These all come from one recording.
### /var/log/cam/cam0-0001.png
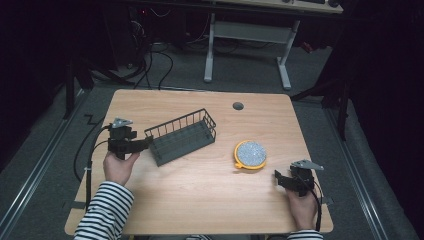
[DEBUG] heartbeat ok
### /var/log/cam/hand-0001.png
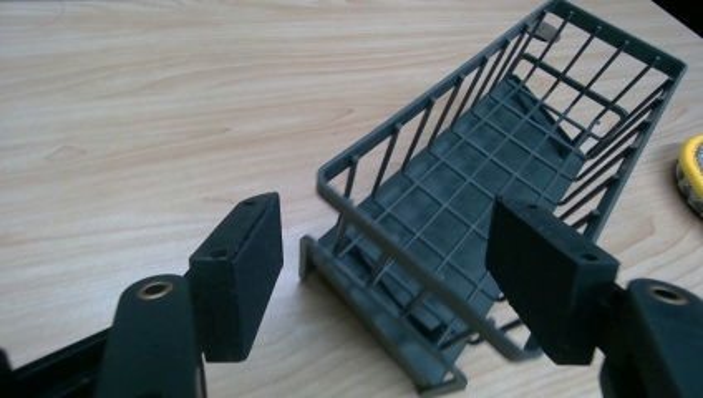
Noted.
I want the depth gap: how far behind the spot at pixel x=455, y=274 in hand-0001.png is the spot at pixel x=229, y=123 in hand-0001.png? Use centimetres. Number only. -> 4.5
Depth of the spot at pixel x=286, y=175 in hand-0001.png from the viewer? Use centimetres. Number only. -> 25.1
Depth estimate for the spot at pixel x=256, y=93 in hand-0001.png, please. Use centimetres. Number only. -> 28.9
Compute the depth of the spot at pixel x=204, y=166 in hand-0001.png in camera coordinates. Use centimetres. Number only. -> 24.3
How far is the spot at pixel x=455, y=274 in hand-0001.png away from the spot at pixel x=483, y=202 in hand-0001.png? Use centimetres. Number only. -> 6.4
